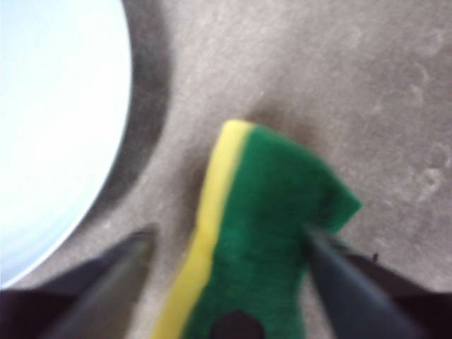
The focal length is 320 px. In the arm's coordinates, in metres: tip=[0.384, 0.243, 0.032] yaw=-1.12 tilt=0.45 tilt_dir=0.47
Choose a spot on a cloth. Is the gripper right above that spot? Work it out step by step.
Cloth: at (265, 247)
Spot straight below the gripper: (231, 230)
Gap right in the picture ≈ 0.014 m
Gap up in the picture ≈ -0.007 m
Picture right, in the arm's axes = (cos(yaw), sin(yaw)) = (cos(-1.12), sin(-1.12)) = (0.436, -0.900)
Picture up, in the arm's axes = (-sin(yaw), cos(yaw)) = (0.900, 0.436)
Move = gap right × picture right + gap up × picture up = 0.014 × (0.436, -0.900) + (-0.007) × (0.900, 0.436) = (0.000, -0.016) m
Goal = tip + move = (0.384, 0.243) + (0.000, -0.016) = (0.384, 0.227) m
Distance to move = √(0.000² + (-0.016)²) = 0.016 m
Lined up (within 0.02 m)? 0.016 < 0.02, so yes
